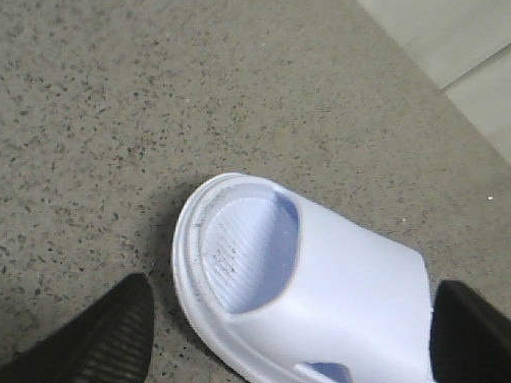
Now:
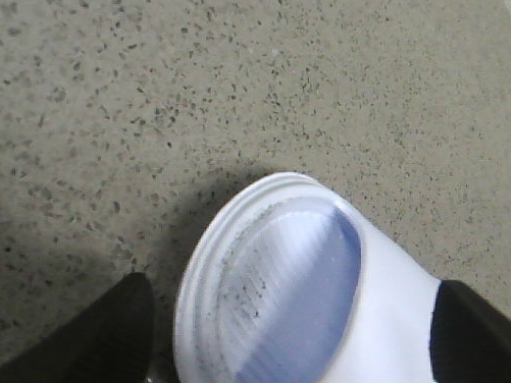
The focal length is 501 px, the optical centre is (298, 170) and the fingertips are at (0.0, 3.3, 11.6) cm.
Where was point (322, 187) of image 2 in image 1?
[261, 178]
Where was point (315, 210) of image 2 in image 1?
[260, 196]
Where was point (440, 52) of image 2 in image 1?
[340, 78]
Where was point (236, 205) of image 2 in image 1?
[197, 193]
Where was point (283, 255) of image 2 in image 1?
[243, 229]
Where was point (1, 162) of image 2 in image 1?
[33, 195]
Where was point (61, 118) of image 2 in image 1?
[66, 163]
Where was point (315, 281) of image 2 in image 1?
[275, 249]
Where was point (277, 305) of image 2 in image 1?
[247, 265]
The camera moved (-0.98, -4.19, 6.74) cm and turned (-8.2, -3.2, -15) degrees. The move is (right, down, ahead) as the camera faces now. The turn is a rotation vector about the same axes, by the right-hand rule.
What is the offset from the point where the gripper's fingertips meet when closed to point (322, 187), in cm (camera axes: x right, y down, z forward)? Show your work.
Match in image 1: (261, 178)
Lens distortion: small
Without the rotation = (261, 178) rotated by (8.2, 3.2, 15) degrees = (297, 101)
Parallax in y = 101 - 187 = -86 px
Pixels from centre = 101 - 170 = -69 px
Depth = (focal length * move down - pixels from centre * move ahead) / parallax = (501 * (-4.19) - (-69) * 6.74) / (-86) = (-2099.19 - (-465.06)) / (-86) = -1634.13 / (-86) = 19.0 cm
Right of the camera = (x - centre x) * depth / focal length = (322 - 298) * 19.0 / 501 = 0.9 cm
Down from the camera = (y - centre y) * depth / focal length = (187 - 170) * 19.0 / 501 = 0.6 cm
Offset = (right, down, depth) - fingertips = (0.9, 0.6, 19.0) - (0.0, 3.3, 11.6) = (0.9, -2.7, 7.4) cm
Between the fingers? no
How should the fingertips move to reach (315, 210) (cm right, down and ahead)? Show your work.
Match in image 1: (260, 196)
Lens distortion: small
Without the rotation = (260, 196) rotated by (8.2, 3.2, 15) degrees = (292, 118)
Parallax in y = 118 - 210 = -92 px
Pixels from centre = 118 - 170 = -52 px
Depth = (focal length * move down - pixels from centre * move ahead) / parallax = (501 * (-4.19) - (-52) * 6.74) / (-92) = (-2099.19 - (-350.48)) / (-92) = -1748.71 / (-92) = 19.0 cm
Right of the camera = (x - centre x) * depth / focal length = (315 - 298) * 19.0 / 501 = 0.6 cm
Down from the camera = (y - centre y) * depth / focal length = (210 - 170) * 19.0 / 501 = 1.5 cm
Offset = (right, down, depth) - fingertips = (0.6, 1.5, 19.0) - (0.0, 3.3, 11.6) = (0.6, -1.8, 7.4) cm
Between the fingers? no
